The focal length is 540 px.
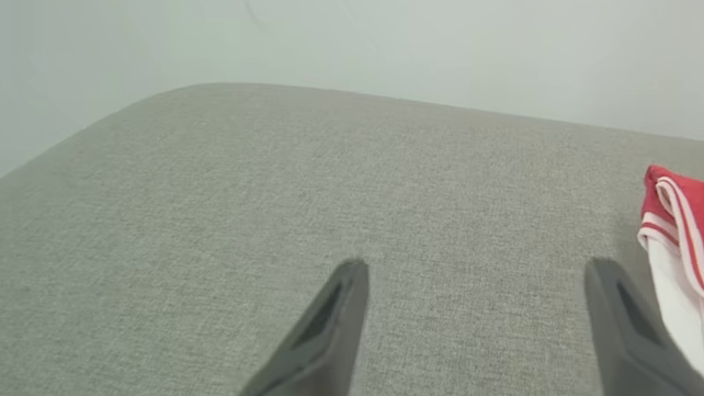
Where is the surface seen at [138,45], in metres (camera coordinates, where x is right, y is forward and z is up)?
(-0.247, 0.720, 0.179)

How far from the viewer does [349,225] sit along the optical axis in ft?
0.974

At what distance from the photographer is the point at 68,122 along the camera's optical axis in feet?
2.613

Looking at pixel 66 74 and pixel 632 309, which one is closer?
pixel 632 309

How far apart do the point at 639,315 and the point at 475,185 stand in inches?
9.82

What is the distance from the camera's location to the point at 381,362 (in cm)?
21.6

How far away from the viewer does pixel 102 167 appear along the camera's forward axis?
0.385 m

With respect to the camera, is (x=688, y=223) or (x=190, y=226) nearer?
(x=688, y=223)

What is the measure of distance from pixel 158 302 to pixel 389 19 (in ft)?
1.512

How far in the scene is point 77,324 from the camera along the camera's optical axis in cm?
25.1

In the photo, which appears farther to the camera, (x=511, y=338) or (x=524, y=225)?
(x=524, y=225)

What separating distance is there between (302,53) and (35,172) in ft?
1.141

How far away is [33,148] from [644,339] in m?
0.896

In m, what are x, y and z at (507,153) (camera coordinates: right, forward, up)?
(0.111, 0.374, 0.033)

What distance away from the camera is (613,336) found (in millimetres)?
79

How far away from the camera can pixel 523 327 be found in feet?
0.735

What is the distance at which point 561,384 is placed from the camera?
0.197m

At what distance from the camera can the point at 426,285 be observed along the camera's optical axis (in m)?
0.250

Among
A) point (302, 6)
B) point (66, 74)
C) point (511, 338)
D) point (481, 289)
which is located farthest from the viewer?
point (66, 74)

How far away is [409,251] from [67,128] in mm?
671

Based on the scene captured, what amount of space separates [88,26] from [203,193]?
487 mm

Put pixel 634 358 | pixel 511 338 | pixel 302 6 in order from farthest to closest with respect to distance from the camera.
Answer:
pixel 302 6 → pixel 511 338 → pixel 634 358

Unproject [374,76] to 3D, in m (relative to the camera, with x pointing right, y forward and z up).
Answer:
(0.029, 0.657, 0.143)
